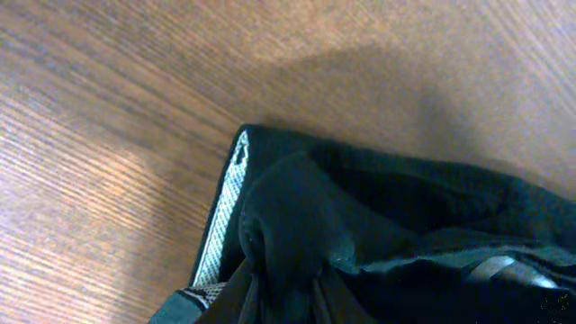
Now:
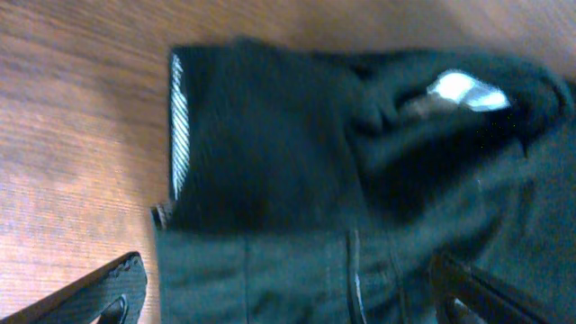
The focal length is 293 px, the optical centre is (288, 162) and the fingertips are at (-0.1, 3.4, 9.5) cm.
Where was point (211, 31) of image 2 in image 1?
[297, 112]
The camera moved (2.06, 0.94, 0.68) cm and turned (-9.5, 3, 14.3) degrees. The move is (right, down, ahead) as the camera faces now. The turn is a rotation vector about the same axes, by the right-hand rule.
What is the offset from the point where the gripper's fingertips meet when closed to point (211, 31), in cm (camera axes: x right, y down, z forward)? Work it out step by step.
Match in image 1: (297, 112)
Lens distortion: small
Corrected for the turn = (297, 112) rotated by (9.5, -3, -14.3) degrees = (262, 62)
Parallax in x = 262 - 211 = 51 px
Pixels from centre = 262 - 288 = -26 px
Depth = (focal length · move right - pixels from centre · move ahead) / parallax = (293 · 2.06 - (-26) · 0.68) / 51 = (603.58 - (-17.68)) / 51 = 621.26 / 51 = 12.2 cm
Right of the camera = (x - centre x) · depth / focal length = (211 - 288) · 12.2 / 293 = -3.2 cm
Down from the camera = (y - centre y) · depth / focal length = (31 - 162) · 12.2 / 293 = -5.5 cm
From the fingertips = (right, down, depth) - fingertips = (-3.2, -5.5, 12.2) - (-0.1, 3.4, 9.5) = (-3.1, -8.9, 2.7) cm
If I closed now, would that point be between the fingertips? no
